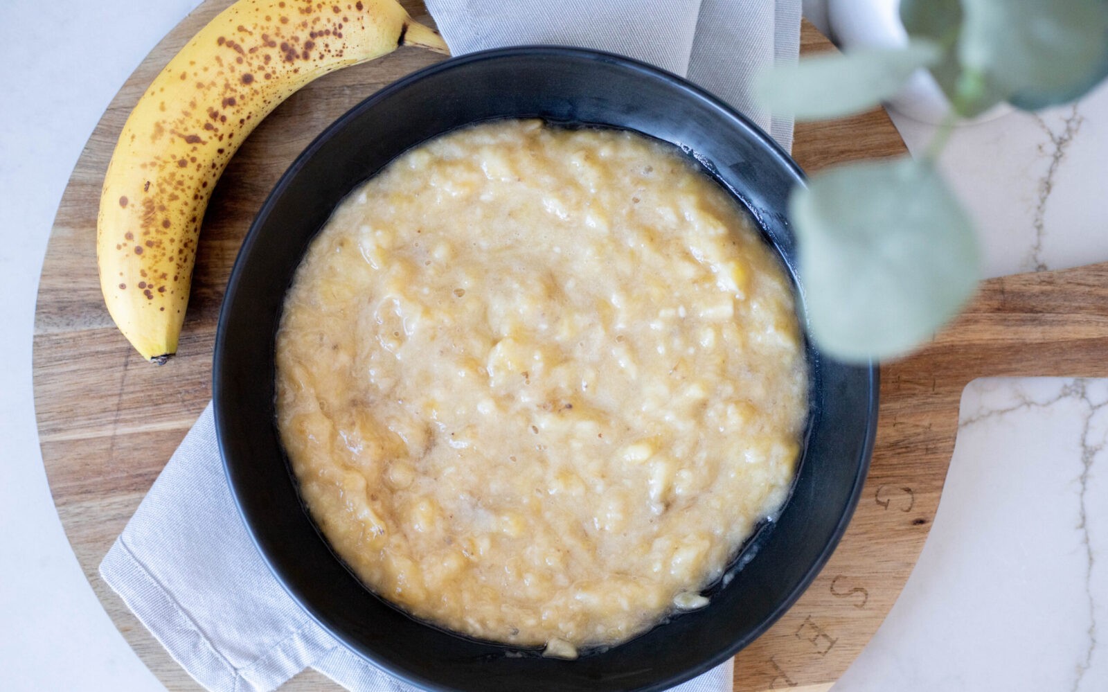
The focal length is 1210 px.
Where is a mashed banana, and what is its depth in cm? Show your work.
Location: (539, 383)
Edge pixels: (299, 272), (782, 494)
Span in the image = √((782 − 299)² + (494 − 272)²) = 532 px
Real span ≈ 21.9 cm
Depth = focal length × real span / span in the image = 1210 × 21.9 / 532 = 49.8 cm
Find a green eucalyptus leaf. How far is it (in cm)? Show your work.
Location: (882, 256)
Edge pixels: (878, 356), (886, 161)
Span in the image = √((886 − 878)² + (356 − 161)²) = 195 px
Real span ≈ 4.7 cm
Depth = focal length × real span / span in the image = 1210 × 4.7 / 195 = 29.2 cm
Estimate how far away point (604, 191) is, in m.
0.502
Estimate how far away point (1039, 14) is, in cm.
29.6
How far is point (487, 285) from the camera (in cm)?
49.9
